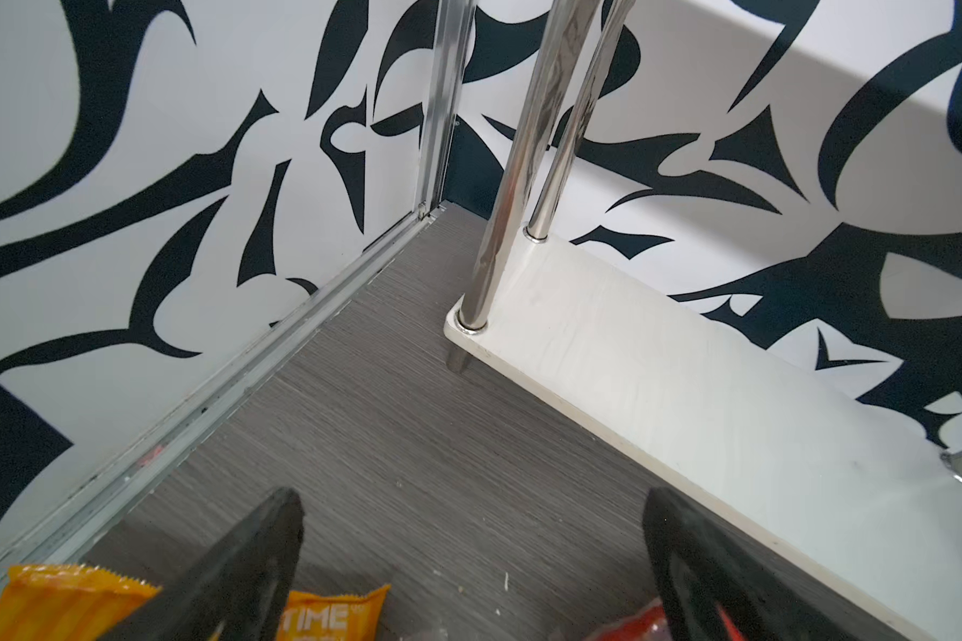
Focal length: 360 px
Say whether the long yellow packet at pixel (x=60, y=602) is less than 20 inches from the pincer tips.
yes
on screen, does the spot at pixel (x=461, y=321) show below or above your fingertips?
above
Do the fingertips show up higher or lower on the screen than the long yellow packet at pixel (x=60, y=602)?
higher
